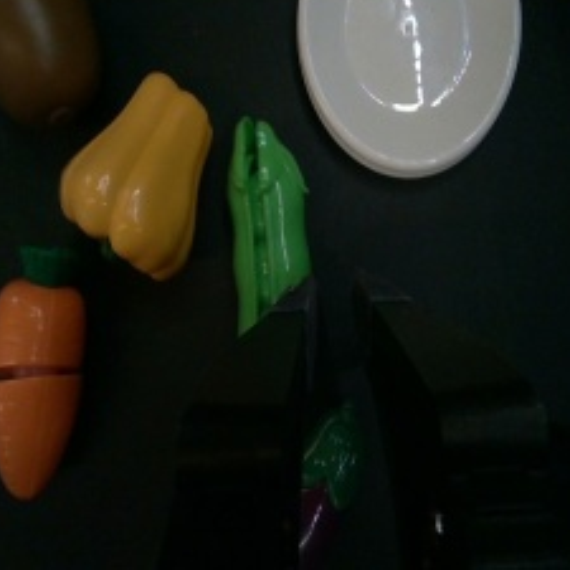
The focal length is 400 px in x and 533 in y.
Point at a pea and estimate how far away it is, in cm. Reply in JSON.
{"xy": [262, 221], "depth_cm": 16.5}
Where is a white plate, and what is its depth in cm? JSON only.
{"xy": [421, 44], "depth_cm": 19.0}
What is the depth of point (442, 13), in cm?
19.1
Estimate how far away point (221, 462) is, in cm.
7.0
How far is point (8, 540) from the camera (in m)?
0.181
